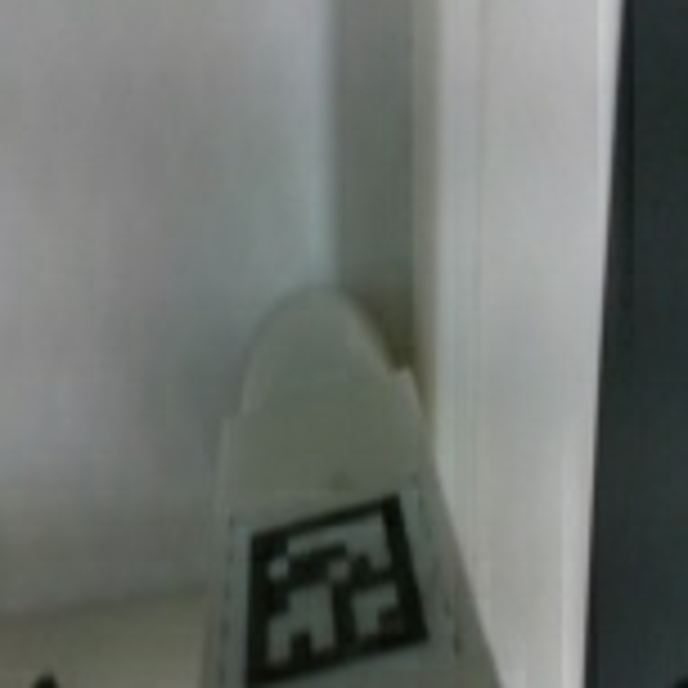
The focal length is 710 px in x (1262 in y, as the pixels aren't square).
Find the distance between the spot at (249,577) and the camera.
The spot at (249,577) sits about 8.9 cm away.

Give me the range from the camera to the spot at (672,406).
Maybe 15.6 cm.

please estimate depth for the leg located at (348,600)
8.4 cm.

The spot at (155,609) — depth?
About 14.6 cm.

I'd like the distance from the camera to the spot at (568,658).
Close to 13.1 cm.

